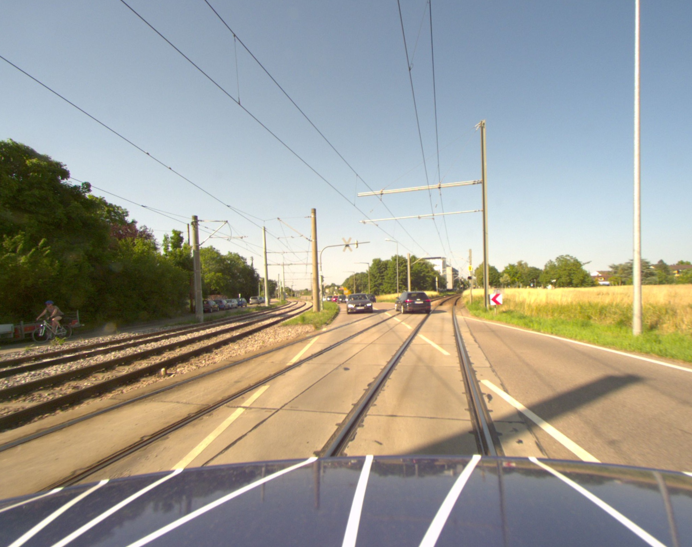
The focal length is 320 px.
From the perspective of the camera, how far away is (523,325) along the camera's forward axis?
10.9 m

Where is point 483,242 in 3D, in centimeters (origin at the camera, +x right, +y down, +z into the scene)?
(772, -170, 1724)

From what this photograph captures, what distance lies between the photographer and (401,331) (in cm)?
1173

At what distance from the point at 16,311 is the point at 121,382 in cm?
2013

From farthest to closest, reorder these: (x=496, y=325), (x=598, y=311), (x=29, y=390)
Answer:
(x=496, y=325), (x=598, y=311), (x=29, y=390)

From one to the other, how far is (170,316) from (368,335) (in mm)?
25478

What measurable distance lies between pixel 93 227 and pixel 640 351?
27.1m

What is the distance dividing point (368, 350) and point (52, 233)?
2081cm

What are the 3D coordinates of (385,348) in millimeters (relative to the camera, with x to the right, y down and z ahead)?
(1129, 2073, 8516)

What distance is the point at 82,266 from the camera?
1920 cm

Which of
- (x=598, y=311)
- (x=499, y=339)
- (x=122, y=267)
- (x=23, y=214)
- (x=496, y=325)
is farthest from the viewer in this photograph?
(x=122, y=267)

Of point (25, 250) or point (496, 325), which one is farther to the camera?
point (25, 250)

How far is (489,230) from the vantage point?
56.8ft

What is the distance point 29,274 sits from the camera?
50.9 feet

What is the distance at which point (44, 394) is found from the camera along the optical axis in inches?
262

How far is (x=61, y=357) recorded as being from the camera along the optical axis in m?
10.9

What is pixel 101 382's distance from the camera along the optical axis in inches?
289

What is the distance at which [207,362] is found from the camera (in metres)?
8.96

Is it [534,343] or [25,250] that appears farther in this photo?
[25,250]

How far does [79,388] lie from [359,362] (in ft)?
19.4

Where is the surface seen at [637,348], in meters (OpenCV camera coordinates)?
(6.05, 1.55, 6.01)

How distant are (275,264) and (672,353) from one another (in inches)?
1670
